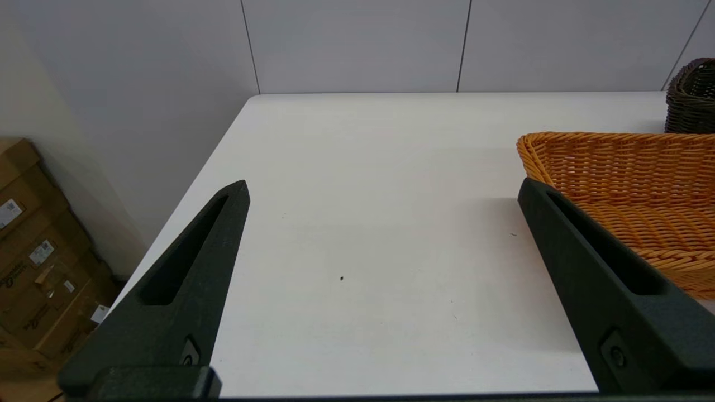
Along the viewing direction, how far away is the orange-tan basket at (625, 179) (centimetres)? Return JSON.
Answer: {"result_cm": 41.7}
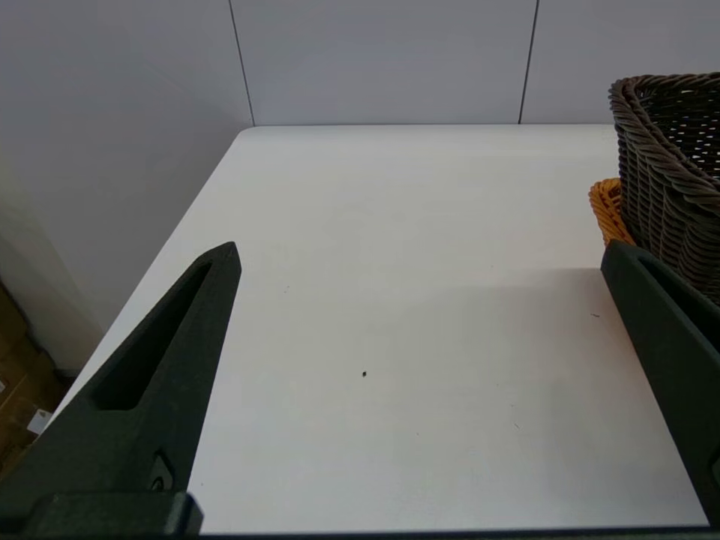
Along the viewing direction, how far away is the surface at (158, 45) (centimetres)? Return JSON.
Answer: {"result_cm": 67.0}
